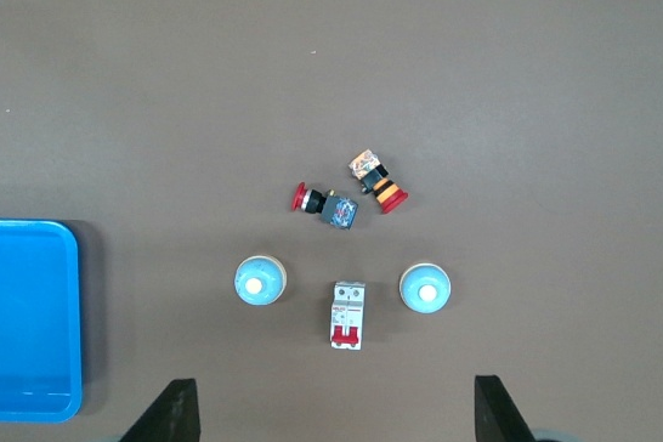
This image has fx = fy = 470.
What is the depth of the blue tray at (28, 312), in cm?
60.9
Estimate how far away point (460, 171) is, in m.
0.591
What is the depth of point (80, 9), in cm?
59.1
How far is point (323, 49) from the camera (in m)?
0.584
